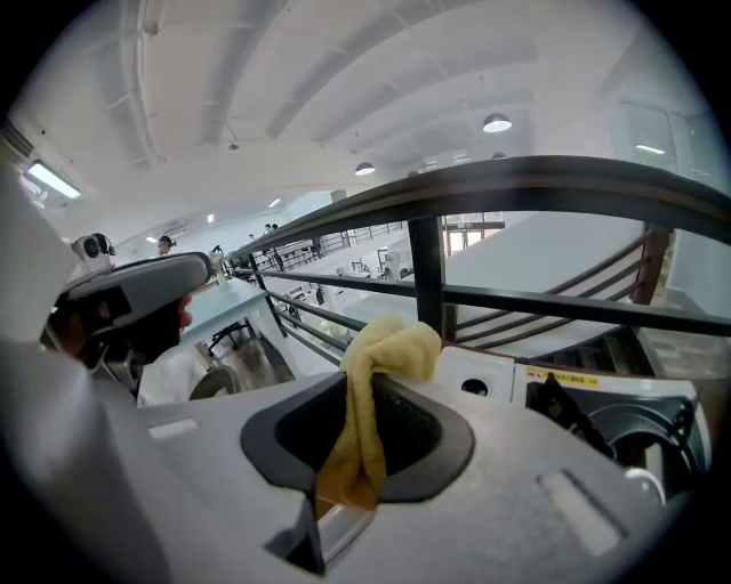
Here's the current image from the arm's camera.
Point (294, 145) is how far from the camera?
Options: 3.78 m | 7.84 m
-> 3.78 m
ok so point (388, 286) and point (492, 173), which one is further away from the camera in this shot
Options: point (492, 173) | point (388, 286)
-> point (388, 286)
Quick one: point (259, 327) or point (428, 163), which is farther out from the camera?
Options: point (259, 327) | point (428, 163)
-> point (428, 163)
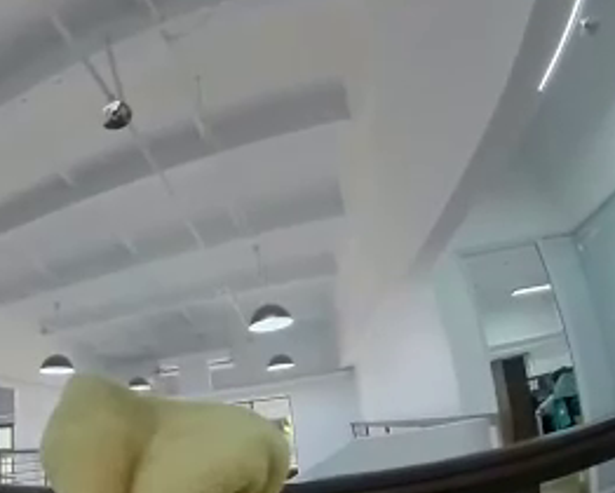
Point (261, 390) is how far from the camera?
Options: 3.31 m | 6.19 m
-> 6.19 m
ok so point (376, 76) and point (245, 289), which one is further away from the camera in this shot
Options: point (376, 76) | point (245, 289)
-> point (245, 289)
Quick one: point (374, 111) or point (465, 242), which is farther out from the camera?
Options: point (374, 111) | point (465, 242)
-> point (465, 242)
